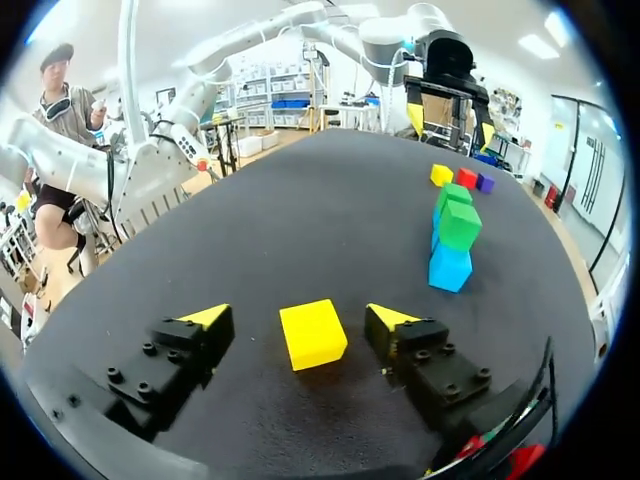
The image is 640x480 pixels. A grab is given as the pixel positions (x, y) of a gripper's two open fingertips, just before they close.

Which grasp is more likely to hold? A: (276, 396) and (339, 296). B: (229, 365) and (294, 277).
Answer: A

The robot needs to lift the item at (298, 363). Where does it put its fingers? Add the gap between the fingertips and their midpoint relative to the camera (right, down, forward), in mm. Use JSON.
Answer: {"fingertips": [[270, 351], [351, 330]], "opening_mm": 52, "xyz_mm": [4, 67, 116]}

